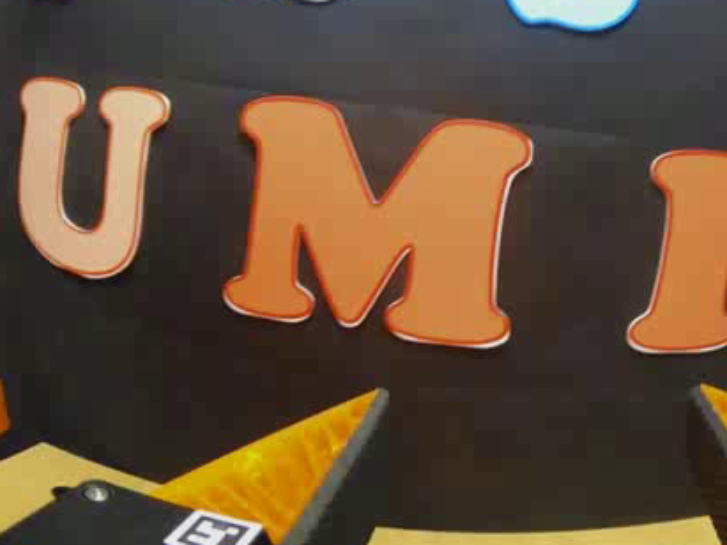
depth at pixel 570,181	24.2 inches
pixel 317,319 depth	27.2 inches
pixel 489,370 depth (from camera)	26.6 inches
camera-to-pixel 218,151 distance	26.5 inches
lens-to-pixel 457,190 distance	24.8 inches
